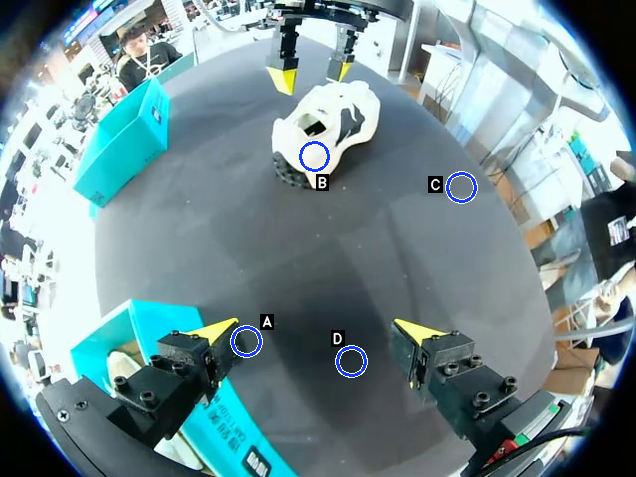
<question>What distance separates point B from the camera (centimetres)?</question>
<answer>~30.6 cm.</answer>
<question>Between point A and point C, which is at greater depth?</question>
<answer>Point C.</answer>
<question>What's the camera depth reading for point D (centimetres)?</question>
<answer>~26.1 cm.</answer>
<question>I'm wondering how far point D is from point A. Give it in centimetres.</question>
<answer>~15.3 cm.</answer>
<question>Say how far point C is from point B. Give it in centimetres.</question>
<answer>~29.7 cm.</answer>
